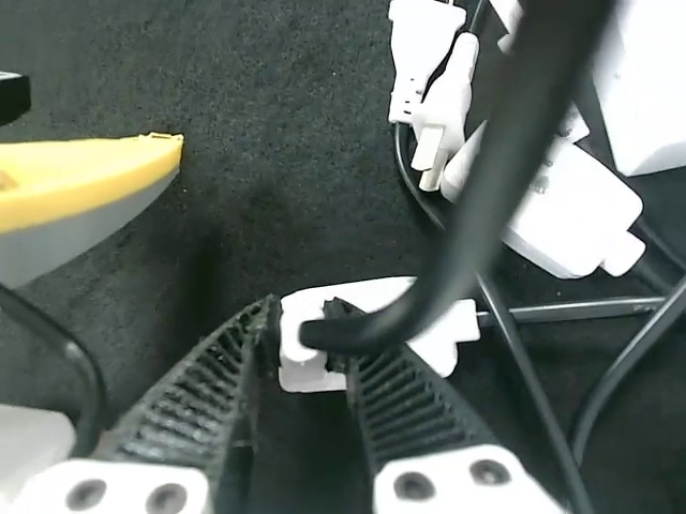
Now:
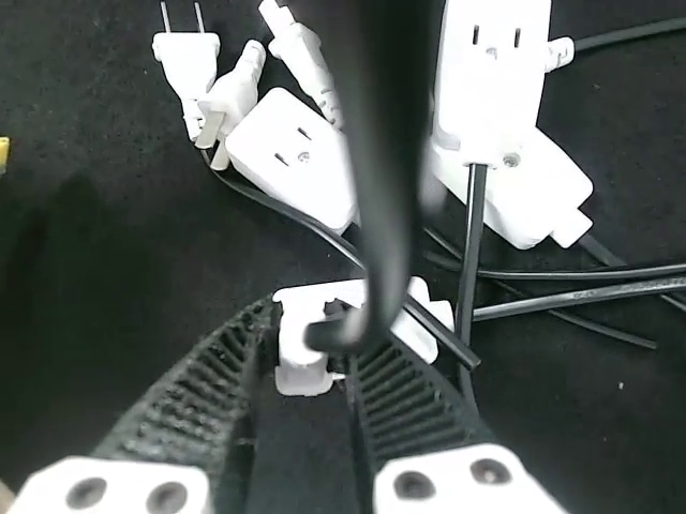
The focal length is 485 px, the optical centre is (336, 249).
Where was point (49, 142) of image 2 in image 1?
[233, 154]
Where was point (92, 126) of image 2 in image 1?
[278, 136]
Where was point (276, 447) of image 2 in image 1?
hidden
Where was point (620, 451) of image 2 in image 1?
out of view
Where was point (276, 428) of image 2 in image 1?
hidden
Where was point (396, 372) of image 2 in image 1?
on the gripper
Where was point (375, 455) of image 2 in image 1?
on the gripper
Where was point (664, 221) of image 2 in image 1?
out of view
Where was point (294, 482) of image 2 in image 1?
out of view
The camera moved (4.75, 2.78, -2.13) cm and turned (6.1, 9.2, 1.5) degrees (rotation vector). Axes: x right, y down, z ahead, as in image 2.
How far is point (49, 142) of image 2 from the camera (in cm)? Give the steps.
Match in image 1: (233, 154)
Lens distortion: small
Corrected for the turn = (233, 154) rotated by (-6.1, -9.2, -1.5) degrees = (148, 207)
Shift in x = 148 - 49 = 99 px
Pixels from centre = 148 - 336 = -188 px
Depth = (focal length · move right - pixels from centre · move ahead) / shift = (485 · 4.75 - (-188) · (-2.13)) / 99 = (2303.75 - 400.44) / 99 = 1903.31 / 99 = 19.2 cm
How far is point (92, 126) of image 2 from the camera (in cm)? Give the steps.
Match in image 1: (278, 136)
Lens distortion: small
Corrected for the turn = (278, 136) rotated by (-6.1, -9.2, -1.5) degrees = (196, 189)
Shift in x = 196 - 92 = 104 px
Pixels from centre = 196 - 336 = -140 px
Depth = (focal length · move right - pixels from centre · move ahead) / shift = (485 · 4.75 - (-140) · (-2.13)) / 104 = (2303.75 - 298.2) / 104 = 2005.55 / 104 = 19.3 cm
